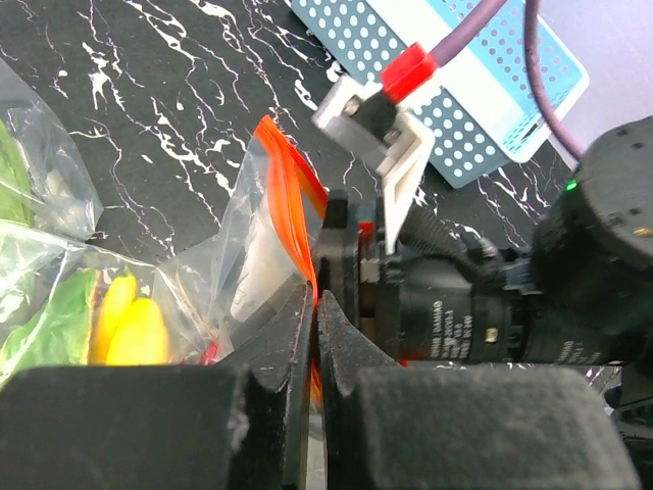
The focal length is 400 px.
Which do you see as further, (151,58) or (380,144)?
(151,58)

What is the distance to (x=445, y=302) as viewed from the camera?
0.574 feet

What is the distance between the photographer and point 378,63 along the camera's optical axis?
0.39 m

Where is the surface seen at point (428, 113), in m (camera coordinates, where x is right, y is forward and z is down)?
(0.105, 0.385, -0.129)

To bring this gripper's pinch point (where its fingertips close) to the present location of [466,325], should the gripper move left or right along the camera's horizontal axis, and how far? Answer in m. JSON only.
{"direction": "right", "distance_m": 0.067}

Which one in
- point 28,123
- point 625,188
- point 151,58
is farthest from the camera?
point 151,58

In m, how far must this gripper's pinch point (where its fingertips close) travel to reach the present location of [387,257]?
0.03

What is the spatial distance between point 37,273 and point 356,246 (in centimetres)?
17.7

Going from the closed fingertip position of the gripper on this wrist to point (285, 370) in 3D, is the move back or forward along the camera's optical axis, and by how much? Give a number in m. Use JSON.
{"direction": "back", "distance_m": 0.074}

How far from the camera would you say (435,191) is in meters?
0.42

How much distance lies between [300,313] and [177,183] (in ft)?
0.81

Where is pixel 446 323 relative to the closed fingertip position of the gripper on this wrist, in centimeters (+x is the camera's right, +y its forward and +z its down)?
(5.8, 2.7, 1.4)

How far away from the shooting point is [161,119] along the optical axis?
0.33 metres

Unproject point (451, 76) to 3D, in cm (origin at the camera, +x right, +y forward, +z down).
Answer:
(16.3, 48.8, -21.1)

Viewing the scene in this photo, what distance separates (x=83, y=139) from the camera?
306 millimetres

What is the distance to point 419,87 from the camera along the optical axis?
148 millimetres

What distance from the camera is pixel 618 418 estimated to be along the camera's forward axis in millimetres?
180

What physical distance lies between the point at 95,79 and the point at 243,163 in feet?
0.45

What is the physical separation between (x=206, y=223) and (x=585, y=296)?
0.26 metres

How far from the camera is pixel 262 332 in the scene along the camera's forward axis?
9.9 cm

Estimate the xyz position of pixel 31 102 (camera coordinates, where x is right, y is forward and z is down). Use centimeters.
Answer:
(-18.0, 24.6, -9.1)

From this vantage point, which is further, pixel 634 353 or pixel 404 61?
pixel 634 353

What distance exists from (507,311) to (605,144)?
0.255ft

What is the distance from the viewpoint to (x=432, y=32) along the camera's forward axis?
498 mm

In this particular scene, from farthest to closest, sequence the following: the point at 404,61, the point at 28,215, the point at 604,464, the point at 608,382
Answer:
the point at 608,382 > the point at 28,215 > the point at 404,61 > the point at 604,464

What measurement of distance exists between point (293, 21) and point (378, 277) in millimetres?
368

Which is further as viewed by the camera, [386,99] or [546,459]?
[386,99]
